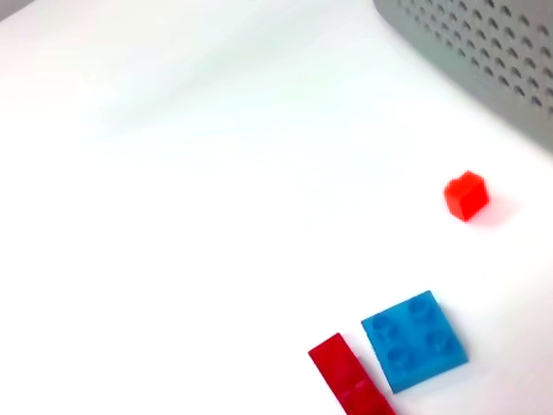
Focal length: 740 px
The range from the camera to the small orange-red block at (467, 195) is 0.329 metres.
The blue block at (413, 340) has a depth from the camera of 0.299 metres.
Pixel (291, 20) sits 0.494 metres from the camera.
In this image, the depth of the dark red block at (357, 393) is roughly 0.292 metres.
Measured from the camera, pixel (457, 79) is 0.378 metres away.
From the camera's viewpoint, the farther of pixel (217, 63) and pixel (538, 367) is pixel (217, 63).
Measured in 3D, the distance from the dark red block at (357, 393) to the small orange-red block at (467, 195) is 0.100 metres.
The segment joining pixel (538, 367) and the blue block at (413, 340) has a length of 0.046 metres.
